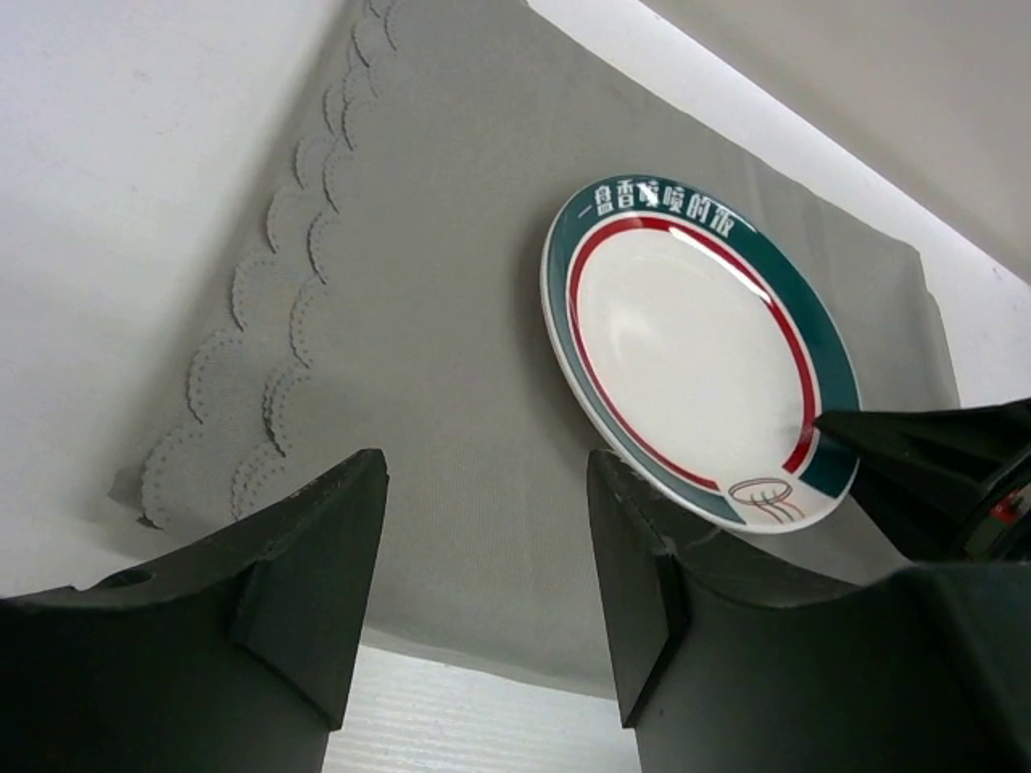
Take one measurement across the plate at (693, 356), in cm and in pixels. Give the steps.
Actual size ≈ 20.0 cm
Edges: (579, 191), (824, 518)
Size in pixels = √((824 - 579)² + (518 - 191)²) = 409 px
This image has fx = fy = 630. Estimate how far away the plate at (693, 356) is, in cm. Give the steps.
Depth = focal length · actual size / size in pixels = 630 · 20.0 / 409 = 30.8 cm
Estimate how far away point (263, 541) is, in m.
0.089
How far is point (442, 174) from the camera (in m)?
0.288
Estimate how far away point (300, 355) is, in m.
0.219
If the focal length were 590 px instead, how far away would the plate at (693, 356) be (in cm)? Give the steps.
Depth = focal length · actual size / size in pixels = 590 · 20.0 / 409 = 28.9 cm
